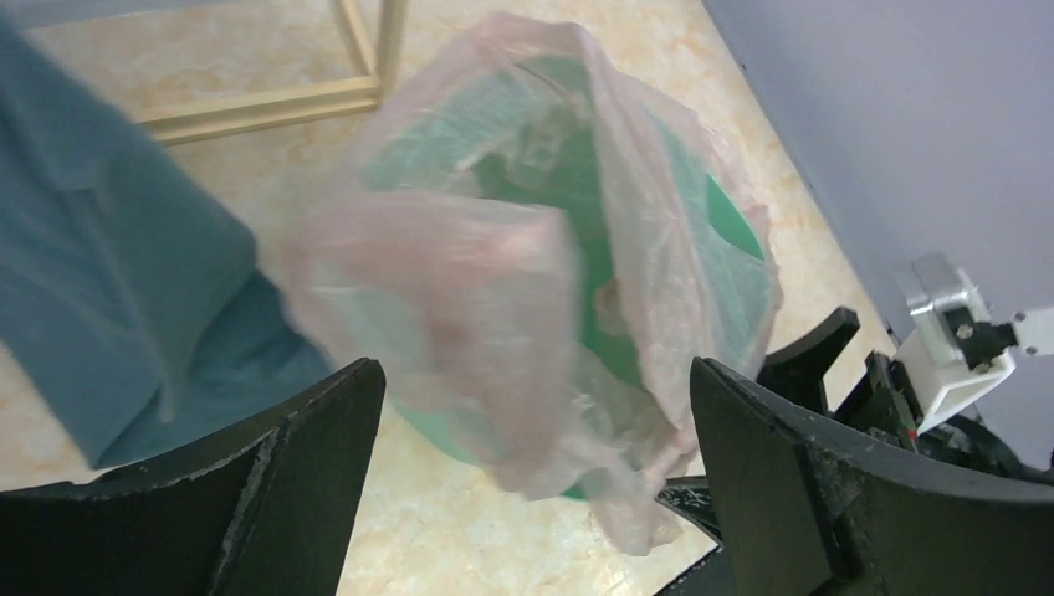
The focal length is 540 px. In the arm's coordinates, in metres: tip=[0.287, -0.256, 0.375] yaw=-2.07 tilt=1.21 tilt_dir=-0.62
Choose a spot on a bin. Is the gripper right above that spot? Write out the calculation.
Bin: pixel (737, 231)
Going straight down, the gripper lands at: (409, 441)
Offset right in the image: about 0.158 m
Offset up in the image: about 0.111 m
Image right, in the arm's axes = (cos(yaw), sin(yaw)) = (cos(-2.07), sin(-2.07)) = (-0.479, -0.878)
Image up, in the arm's axes = (-sin(yaw), cos(yaw)) = (0.878, -0.479)
Move = offset right * image right + offset up * image up = 0.158 * (-0.479, -0.878) + 0.111 * (0.878, -0.479) = (0.022, -0.192) m
New position = tip + move = (0.287, -0.256) + (0.022, -0.192) = (0.309, -0.448) m
Length of the move = sqrt(0.022^2 + (-0.192)^2) = 0.193 m
Lined up (within 0.02 m)? 0.193 >= 0.02, so no
